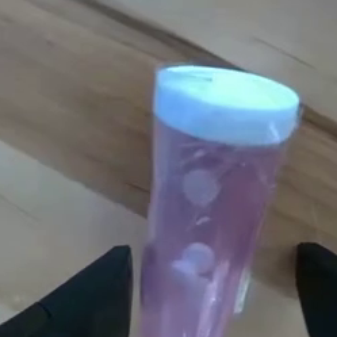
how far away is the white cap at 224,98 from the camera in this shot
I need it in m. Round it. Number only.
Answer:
0.08
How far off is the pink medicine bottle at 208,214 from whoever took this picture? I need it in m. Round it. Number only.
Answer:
0.09
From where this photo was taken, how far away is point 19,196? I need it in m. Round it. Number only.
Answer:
0.11
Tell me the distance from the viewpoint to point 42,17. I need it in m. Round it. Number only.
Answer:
0.09
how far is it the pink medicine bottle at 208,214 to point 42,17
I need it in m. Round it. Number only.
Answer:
0.05
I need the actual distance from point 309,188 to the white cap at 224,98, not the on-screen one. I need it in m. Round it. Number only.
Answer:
0.03
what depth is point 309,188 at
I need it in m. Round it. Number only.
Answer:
0.10
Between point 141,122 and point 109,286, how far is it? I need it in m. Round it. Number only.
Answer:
0.04
